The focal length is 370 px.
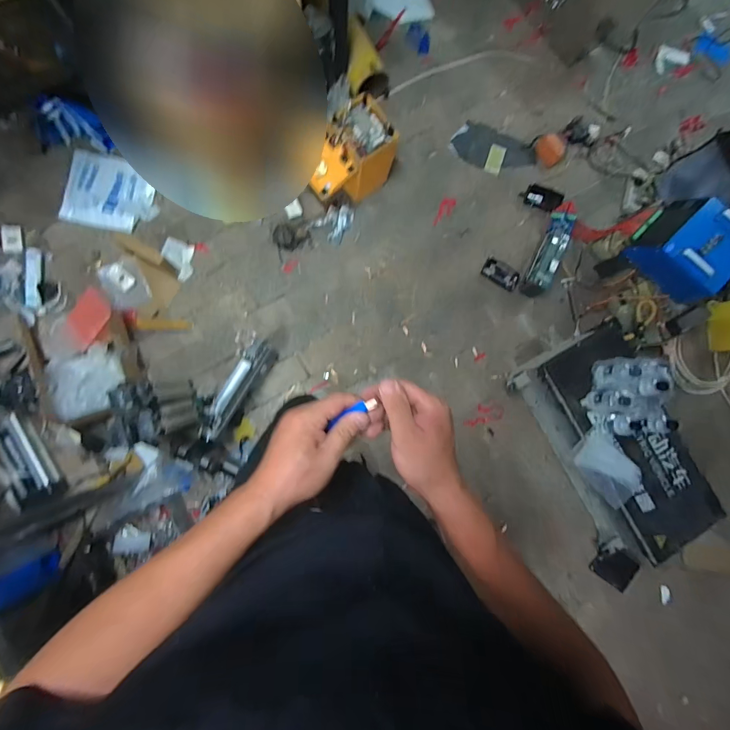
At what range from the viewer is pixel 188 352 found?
1393 millimetres

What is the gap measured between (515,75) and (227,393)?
182.8 cm

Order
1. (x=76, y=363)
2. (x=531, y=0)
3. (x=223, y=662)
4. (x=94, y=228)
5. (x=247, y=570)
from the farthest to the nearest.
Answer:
(x=531, y=0), (x=94, y=228), (x=76, y=363), (x=247, y=570), (x=223, y=662)

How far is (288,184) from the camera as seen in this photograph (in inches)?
55.58

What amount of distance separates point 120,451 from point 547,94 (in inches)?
90.55

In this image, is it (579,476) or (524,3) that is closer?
(579,476)

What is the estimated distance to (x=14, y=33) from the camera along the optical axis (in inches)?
53.13

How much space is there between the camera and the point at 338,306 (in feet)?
4.84

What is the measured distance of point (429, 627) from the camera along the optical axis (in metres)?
0.29

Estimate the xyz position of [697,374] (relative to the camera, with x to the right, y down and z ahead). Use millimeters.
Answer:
(1450, 43, 1598)

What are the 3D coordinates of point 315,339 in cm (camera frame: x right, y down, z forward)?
(-19.8, -10.1, 144.8)

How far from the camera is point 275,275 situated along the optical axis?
1445 millimetres

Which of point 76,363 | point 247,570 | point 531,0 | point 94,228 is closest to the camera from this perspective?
point 247,570

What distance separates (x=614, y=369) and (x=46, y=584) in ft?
6.54

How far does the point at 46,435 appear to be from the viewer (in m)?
1.26

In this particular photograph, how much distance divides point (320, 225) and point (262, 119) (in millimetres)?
403

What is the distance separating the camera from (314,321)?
1.46 metres

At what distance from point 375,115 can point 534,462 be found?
1440 millimetres

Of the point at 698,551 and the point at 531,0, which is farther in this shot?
the point at 531,0

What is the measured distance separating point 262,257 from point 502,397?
1.11 metres

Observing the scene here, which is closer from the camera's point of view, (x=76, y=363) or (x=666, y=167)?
(x=76, y=363)

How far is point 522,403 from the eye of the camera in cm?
148.6

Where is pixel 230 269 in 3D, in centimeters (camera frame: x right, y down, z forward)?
(-52.9, -37.5, 143.9)
